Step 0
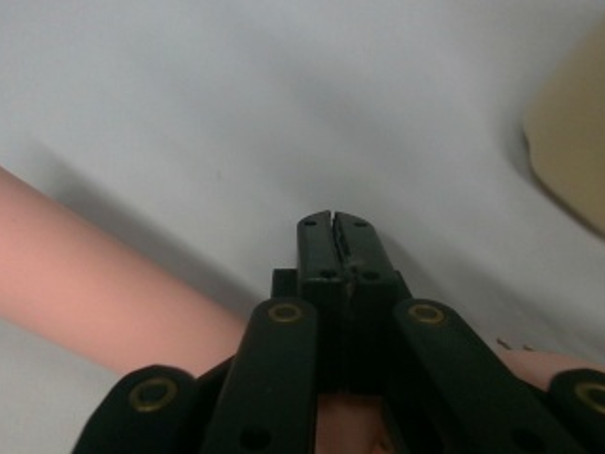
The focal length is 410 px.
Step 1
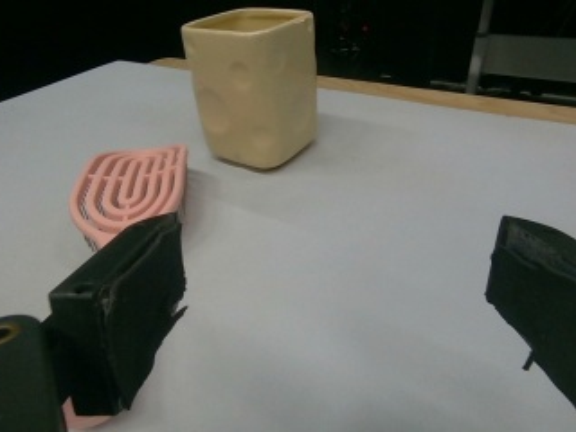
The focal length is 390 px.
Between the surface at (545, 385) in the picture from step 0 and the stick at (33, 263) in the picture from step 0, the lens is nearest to the surface at (545, 385) in the picture from step 0.
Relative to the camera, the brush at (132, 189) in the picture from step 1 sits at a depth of 27 centimeters.
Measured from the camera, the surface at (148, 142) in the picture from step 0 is 12 centimeters away.
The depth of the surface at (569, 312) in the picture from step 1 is 7 centimeters.
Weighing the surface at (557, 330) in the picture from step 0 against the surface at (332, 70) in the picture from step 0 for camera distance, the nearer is the surface at (557, 330) in the picture from step 0.
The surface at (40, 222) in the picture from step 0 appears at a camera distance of 8 centimeters.
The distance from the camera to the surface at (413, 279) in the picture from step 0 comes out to 11 centimeters.
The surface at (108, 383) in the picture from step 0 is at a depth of 10 centimeters.
